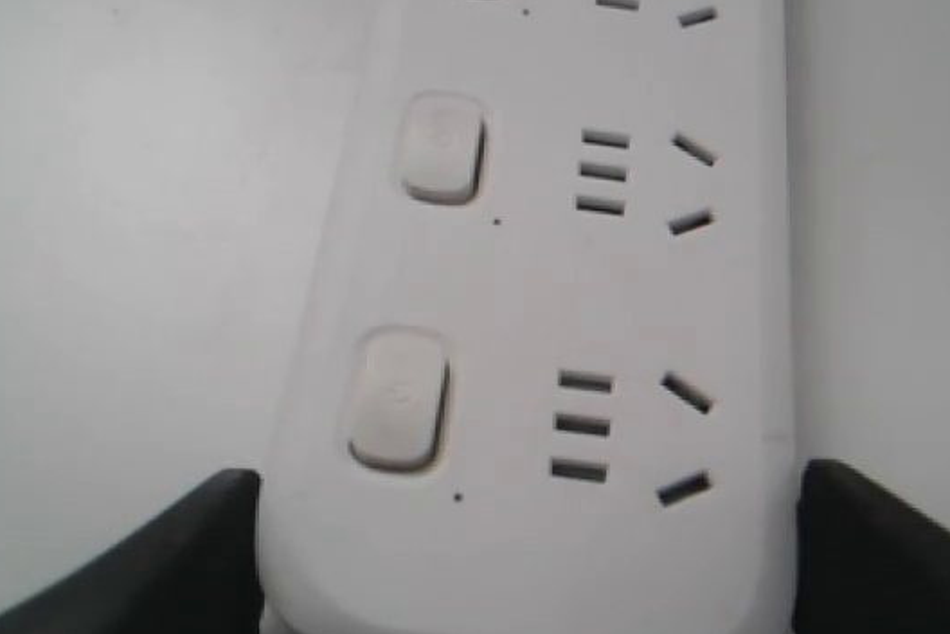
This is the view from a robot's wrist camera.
Lining the jaws up with the power strip near (529, 496) requires a translation of 0 mm left and 13 mm up.
The power strip near (529, 496) lies at roughly 112 mm from the camera.
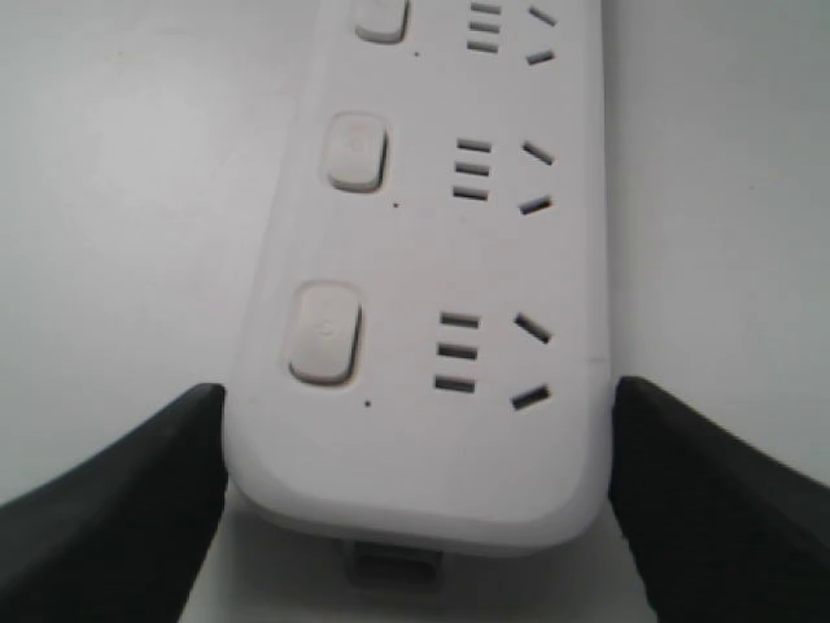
Lining the jaws up with the power strip near (419, 399) requires a translation of 0 mm left and 13 mm up.
The power strip near (419, 399) lies at roughly 112 mm from the camera.
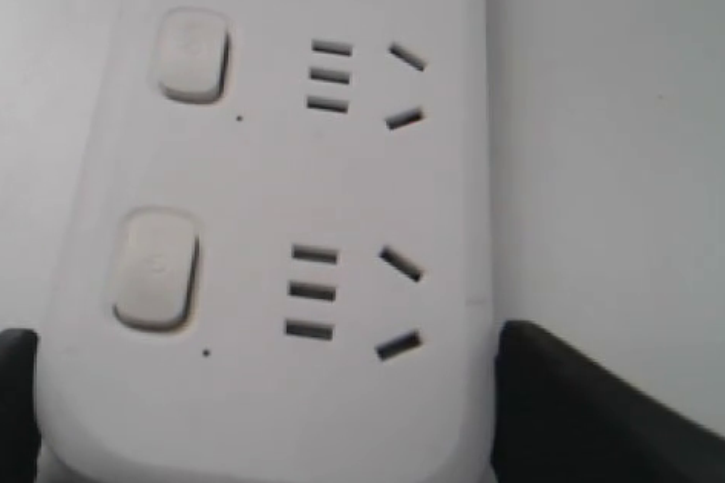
Lining the jaws up with the power strip near (267, 351) requires a translation of 0 mm left and 13 mm up.
The power strip near (267, 351) lies at roughly 112 mm from the camera.
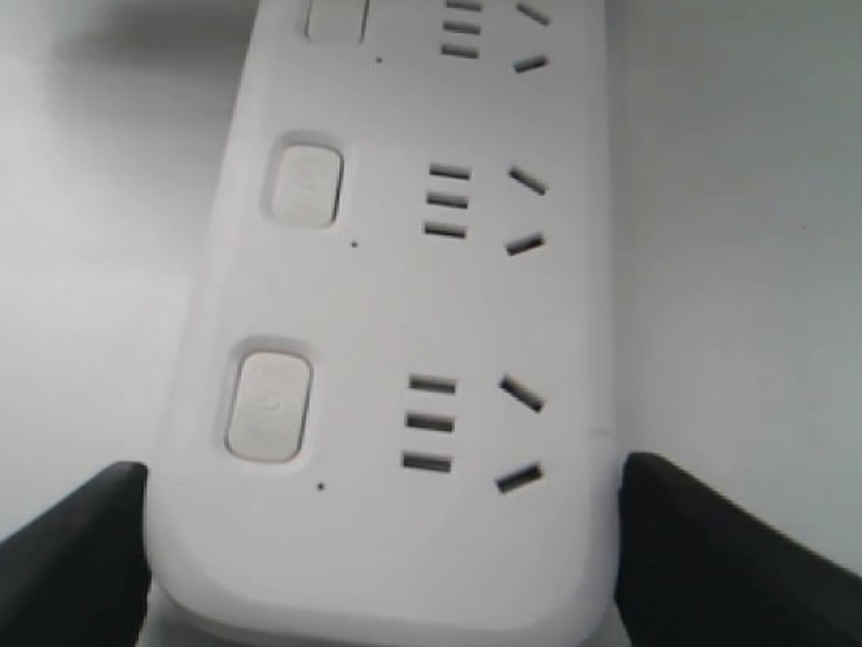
Lining the jaws up with the power strip near (384, 477) requires a translation of 0 mm left and 13 mm up.
The power strip near (384, 477) lies at roughly 113 mm from the camera.
